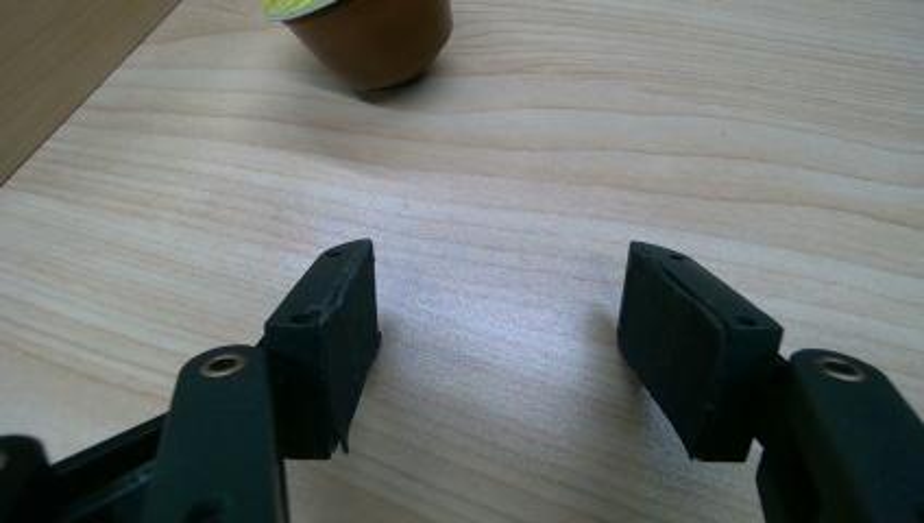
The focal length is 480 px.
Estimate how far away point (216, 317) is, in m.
0.11
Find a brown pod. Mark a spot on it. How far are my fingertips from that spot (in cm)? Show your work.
Where the fingertips would meet: at (498, 288), depth ≈ 11.2 cm
Brown pod: at (375, 38), depth ≈ 12.2 cm
Forward = object depth - fingertip depth = 12.2 - 11.2 = 1.0 cm
Right of the fingertips ≈ -3.1 cm
Down from the fingertips ≈ -6.4 cm
Distance = sqrt(forward^2 + right^2 + down^2) = sqrt(1.0^2 + (-3.1)^2 + (-6.4)^2) = 7.2 cm
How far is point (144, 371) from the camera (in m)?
0.10
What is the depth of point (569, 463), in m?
0.09
